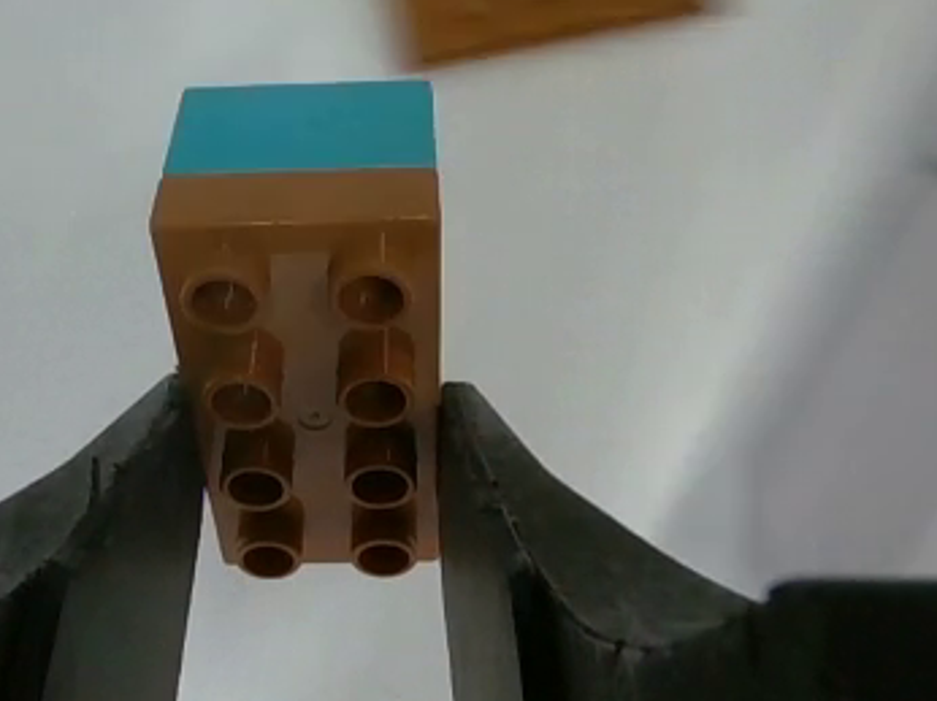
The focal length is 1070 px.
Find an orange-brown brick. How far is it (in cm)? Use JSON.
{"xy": [296, 399], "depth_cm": 13.1}
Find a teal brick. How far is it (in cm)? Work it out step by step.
Location: (304, 125)
Opposite edges: (173, 131), (430, 124)
Size in the image = √((430 − 173)² + (131 − 124)²) = 257 px
Real size ≈ 3.1 cm
Distance = focal length × real size / size in the image = 1070 × 3.1 / 257 = 12.9 cm
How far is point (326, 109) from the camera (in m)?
0.13
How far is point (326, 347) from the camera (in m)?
0.12
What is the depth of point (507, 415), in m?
0.24
